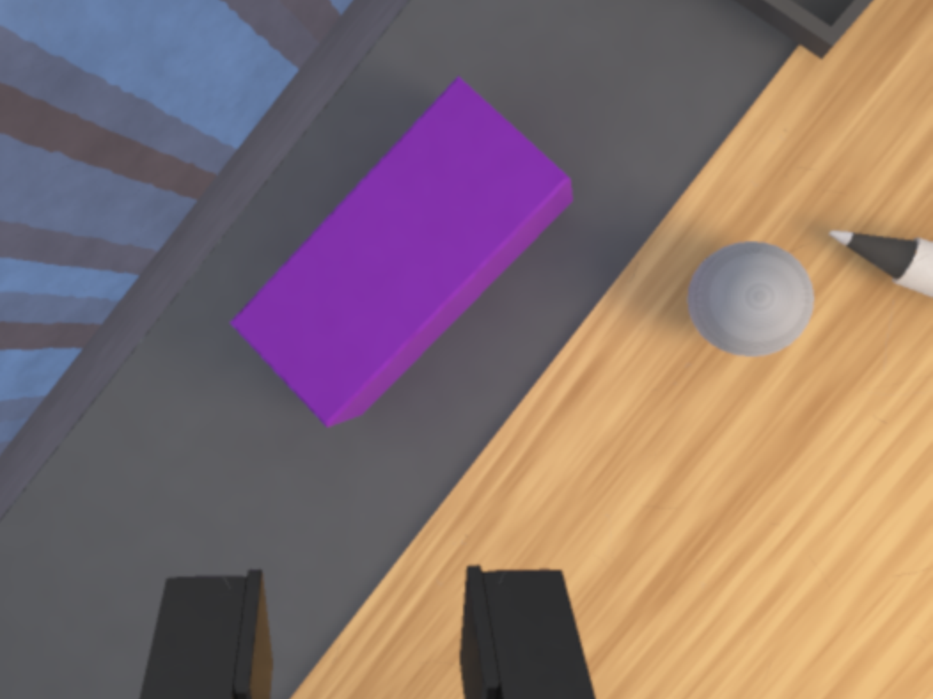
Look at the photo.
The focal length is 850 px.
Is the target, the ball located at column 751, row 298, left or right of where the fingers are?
Right.

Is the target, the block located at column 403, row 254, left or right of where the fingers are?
Right.

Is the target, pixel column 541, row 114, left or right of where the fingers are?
Right.

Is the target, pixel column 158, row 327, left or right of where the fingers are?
Left.

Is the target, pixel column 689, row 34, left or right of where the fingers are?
Right.

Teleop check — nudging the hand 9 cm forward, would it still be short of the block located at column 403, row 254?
Yep.

